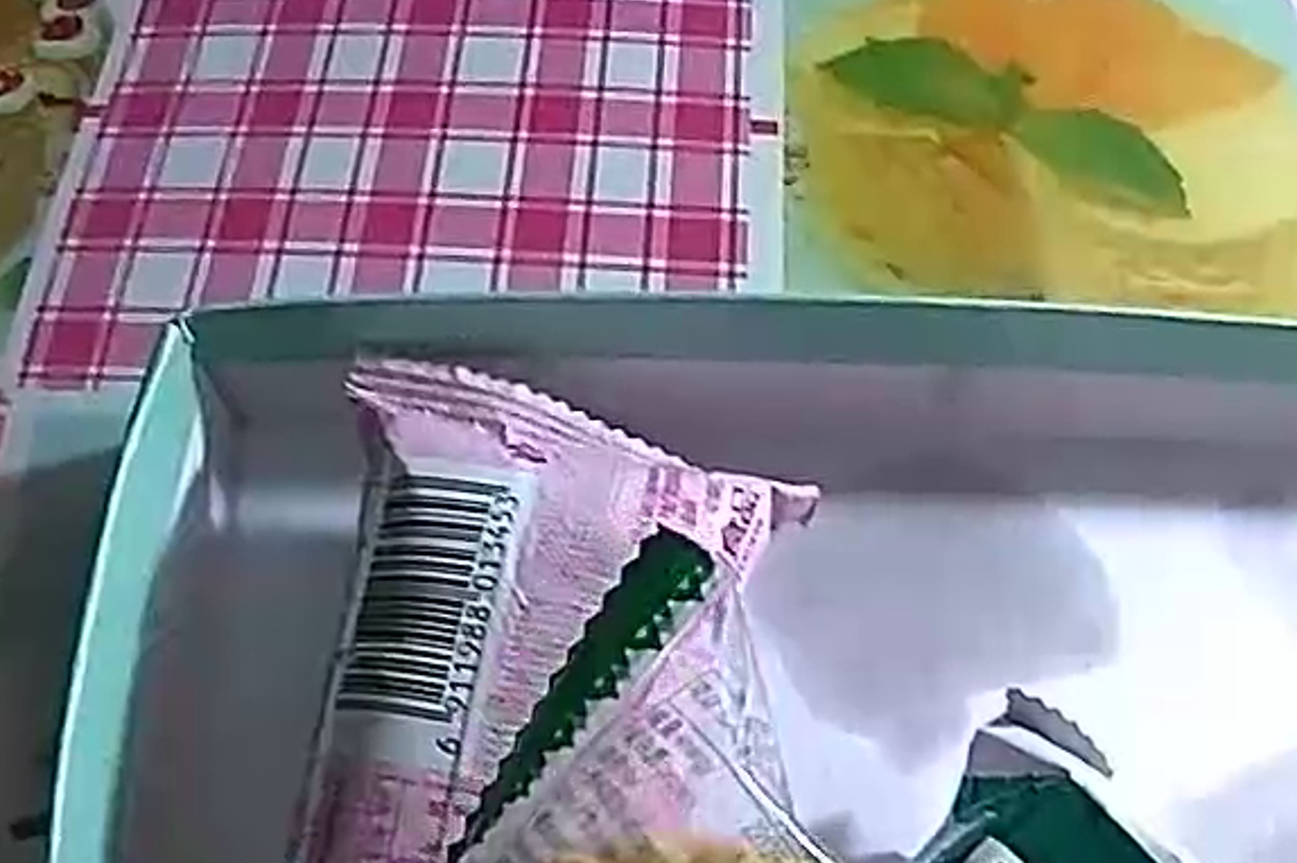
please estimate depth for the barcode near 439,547 About 16.7 centimeters.
